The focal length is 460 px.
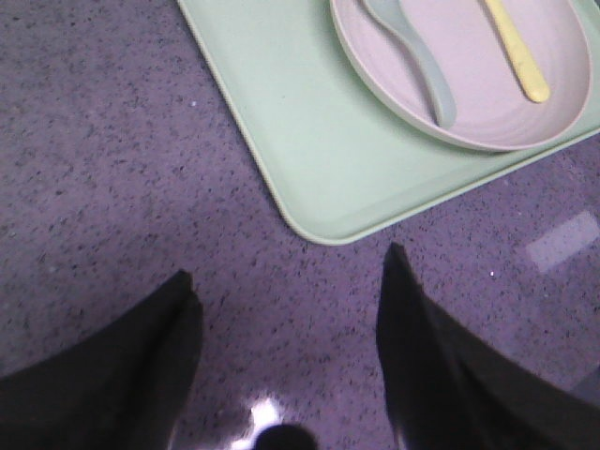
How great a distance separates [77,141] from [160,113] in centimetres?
5.1

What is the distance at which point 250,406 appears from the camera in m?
0.245

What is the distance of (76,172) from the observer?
0.857 ft

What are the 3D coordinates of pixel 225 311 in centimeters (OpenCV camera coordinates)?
(-4.2, 6.0, 25.8)

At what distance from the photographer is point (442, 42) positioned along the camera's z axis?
1.243 ft

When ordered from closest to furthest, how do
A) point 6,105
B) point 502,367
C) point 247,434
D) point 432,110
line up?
point 502,367, point 247,434, point 6,105, point 432,110

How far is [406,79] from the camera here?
13.85 inches

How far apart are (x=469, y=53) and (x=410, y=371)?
34.9 centimetres

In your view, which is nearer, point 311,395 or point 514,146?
point 311,395

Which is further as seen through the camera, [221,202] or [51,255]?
[221,202]

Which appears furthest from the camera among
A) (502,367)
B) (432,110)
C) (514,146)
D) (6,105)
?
(432,110)

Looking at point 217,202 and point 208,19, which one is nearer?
point 217,202

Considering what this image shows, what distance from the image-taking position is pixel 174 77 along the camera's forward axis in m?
0.300

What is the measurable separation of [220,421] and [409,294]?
175 millimetres

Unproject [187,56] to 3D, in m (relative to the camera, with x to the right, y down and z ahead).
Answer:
(-0.076, -0.098, 0.308)

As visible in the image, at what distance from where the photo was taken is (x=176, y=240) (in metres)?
0.264

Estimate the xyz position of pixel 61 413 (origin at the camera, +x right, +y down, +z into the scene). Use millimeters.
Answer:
(-32, 28, 61)

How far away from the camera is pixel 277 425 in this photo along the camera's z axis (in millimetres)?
245

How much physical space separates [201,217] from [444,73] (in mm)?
227

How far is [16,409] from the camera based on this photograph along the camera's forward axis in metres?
0.062

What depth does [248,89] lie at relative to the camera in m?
0.311

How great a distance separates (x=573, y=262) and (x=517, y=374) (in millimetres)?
315

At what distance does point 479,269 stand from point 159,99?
240 mm
